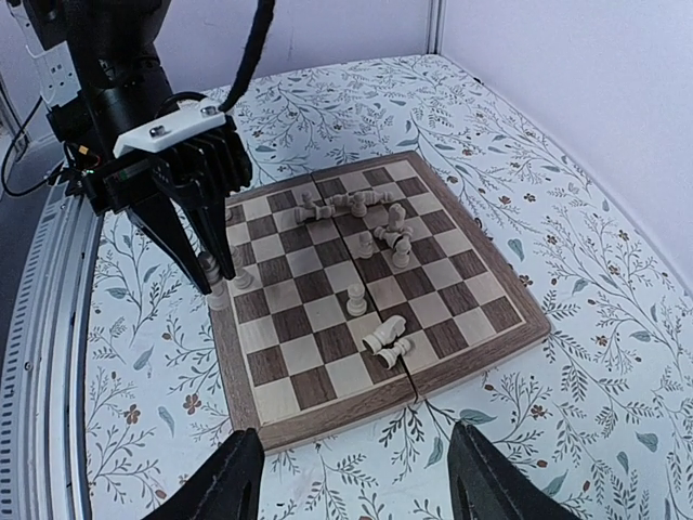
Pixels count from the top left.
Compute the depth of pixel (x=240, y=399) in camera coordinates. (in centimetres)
roughly 26.9 centimetres
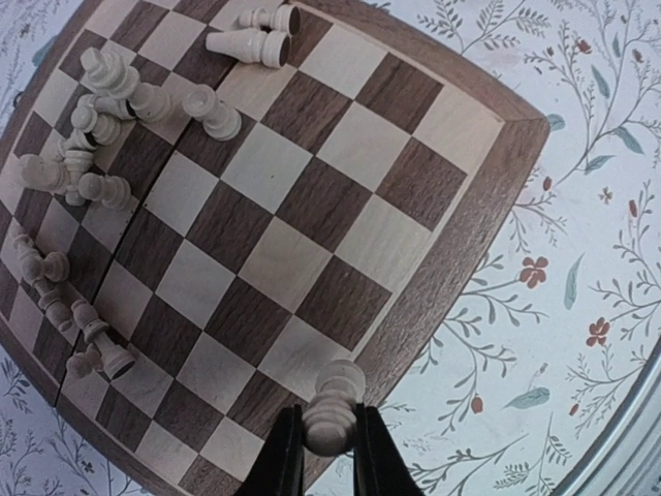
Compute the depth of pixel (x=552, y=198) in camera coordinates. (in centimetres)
roughly 16.4 centimetres
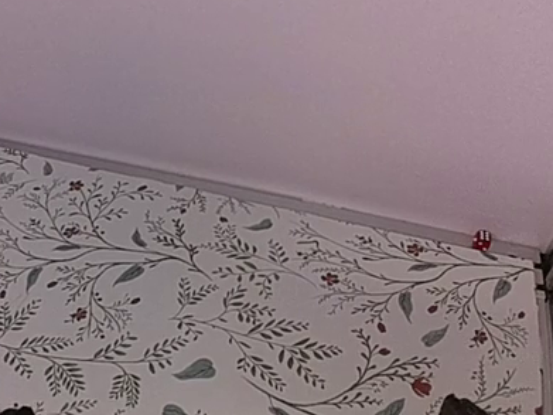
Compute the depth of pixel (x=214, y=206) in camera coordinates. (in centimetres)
roughly 49.0 centimetres
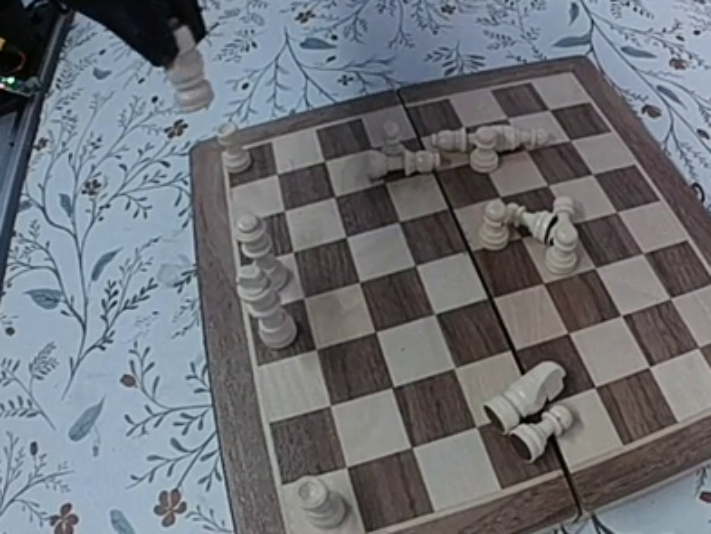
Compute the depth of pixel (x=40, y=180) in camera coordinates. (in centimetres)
roughly 43.9 centimetres
